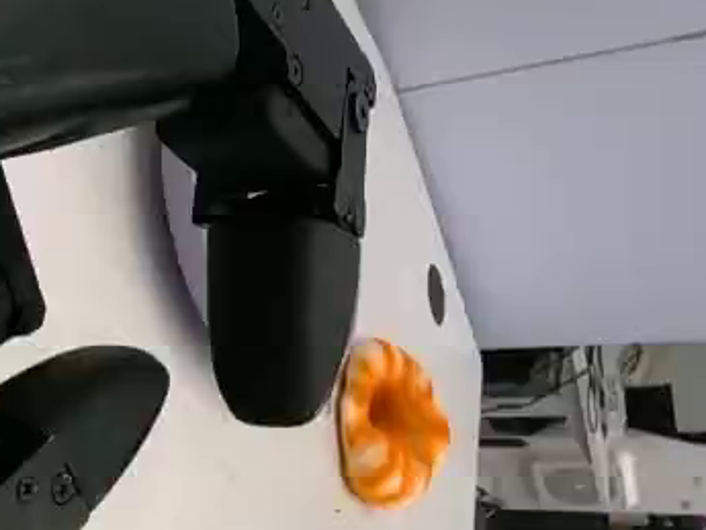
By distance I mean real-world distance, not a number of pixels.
point <610, 13> ↔ point <361, 357> distance: 35.7 cm
distance camera to point <361, 357>: 51.2 cm
point <391, 316> vs point <457, 451> farther: Point <457, 451>
camera-nearest of point <66, 344> and point <404, 219>: Point <66, 344>
point <387, 131> depth: 68.7 cm
depth at point <610, 13>: 66.6 cm
3D dist point <457, 451> to point <404, 219>: 22.0 cm
